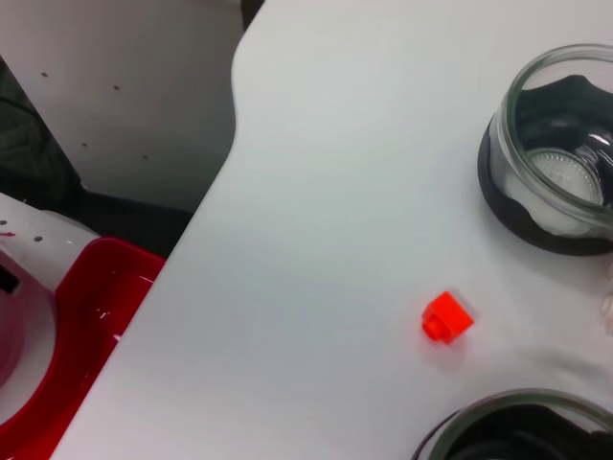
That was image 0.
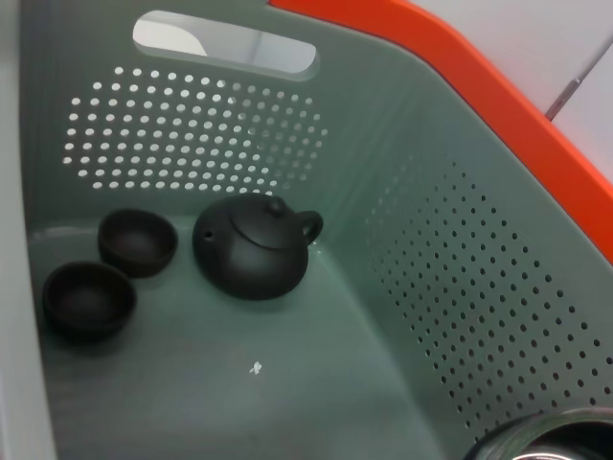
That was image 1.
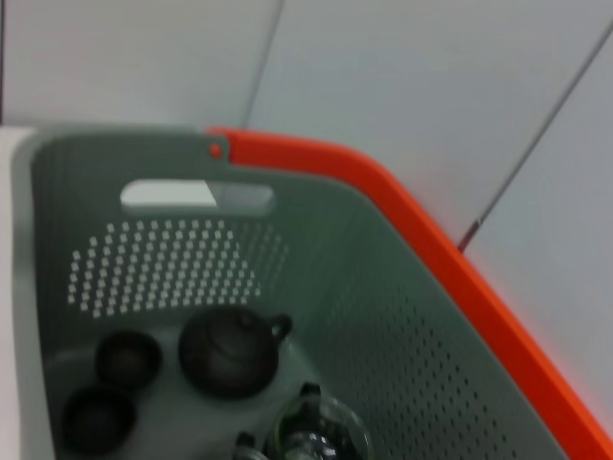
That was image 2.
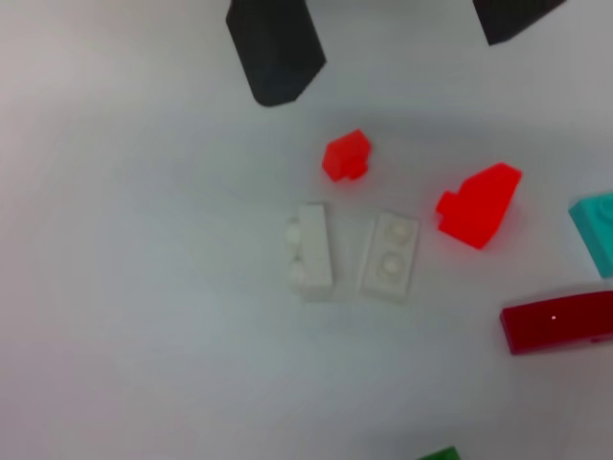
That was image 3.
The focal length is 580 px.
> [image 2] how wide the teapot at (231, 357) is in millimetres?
Maybe 77 mm.
